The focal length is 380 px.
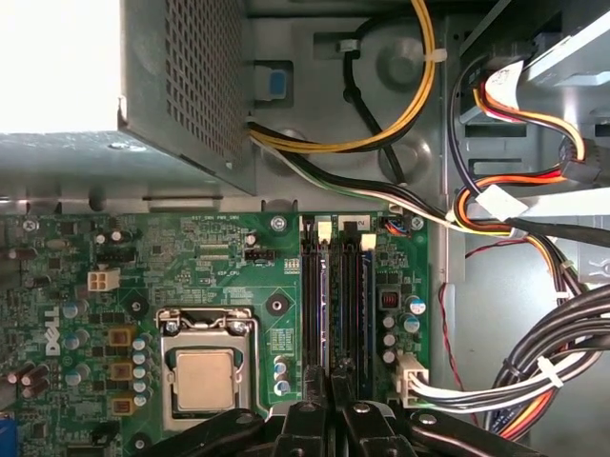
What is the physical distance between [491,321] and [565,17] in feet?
0.50

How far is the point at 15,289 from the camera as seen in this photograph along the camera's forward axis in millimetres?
200

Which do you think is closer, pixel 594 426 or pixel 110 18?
pixel 110 18

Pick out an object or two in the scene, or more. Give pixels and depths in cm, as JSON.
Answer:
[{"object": "silver processor", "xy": [205, 380], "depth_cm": 19.5}, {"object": "green motherboard", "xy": [205, 251], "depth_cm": 20.0}]

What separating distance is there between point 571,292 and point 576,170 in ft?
0.20

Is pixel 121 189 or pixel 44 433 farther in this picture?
pixel 44 433

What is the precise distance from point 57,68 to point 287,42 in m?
0.17

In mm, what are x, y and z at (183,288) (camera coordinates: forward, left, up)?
(200, 64, -29)

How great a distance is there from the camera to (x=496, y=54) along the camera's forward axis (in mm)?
136

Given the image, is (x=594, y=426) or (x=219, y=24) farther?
(x=594, y=426)

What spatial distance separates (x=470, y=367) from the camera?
213mm

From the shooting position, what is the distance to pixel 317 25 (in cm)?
20.6

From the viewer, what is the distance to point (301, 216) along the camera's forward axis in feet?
0.65

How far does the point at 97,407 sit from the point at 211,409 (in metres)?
0.06

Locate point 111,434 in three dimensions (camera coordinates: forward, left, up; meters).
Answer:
(0.199, 0.103, -0.107)

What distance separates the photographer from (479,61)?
0.14 metres

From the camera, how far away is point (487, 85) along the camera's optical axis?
0.482 ft

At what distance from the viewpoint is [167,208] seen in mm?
202
